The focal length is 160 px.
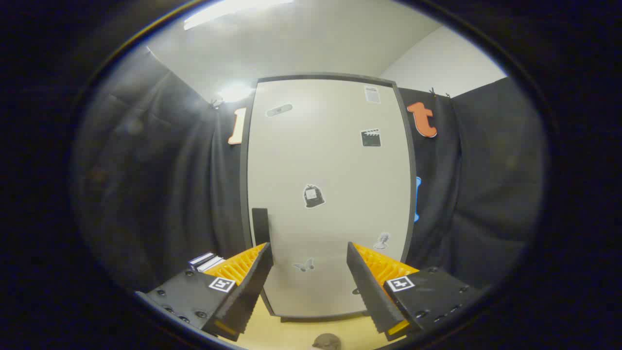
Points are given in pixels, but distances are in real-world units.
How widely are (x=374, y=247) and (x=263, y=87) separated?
0.494m

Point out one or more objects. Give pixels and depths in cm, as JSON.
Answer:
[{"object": "tall pale shoe cabinet door", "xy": [330, 160], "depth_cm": 30.1}]

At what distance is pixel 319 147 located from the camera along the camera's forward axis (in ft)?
0.988

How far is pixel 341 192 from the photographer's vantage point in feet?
0.980

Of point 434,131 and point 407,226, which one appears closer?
point 407,226

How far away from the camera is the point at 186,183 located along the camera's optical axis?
0.772m

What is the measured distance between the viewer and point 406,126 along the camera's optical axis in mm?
311

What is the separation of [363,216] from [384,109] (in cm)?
28.1

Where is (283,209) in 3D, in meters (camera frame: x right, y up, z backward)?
(-0.061, -0.062, -0.293)

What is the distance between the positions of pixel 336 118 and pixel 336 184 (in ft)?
0.516

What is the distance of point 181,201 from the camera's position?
2.355 feet

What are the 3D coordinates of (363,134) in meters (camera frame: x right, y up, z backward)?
(0.098, 0.110, -0.305)

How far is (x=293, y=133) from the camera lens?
30.1 cm

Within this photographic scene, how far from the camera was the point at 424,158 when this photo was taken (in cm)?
84.8

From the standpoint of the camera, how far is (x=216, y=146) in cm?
92.1

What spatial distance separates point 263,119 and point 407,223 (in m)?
0.409

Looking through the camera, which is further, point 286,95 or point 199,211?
point 199,211
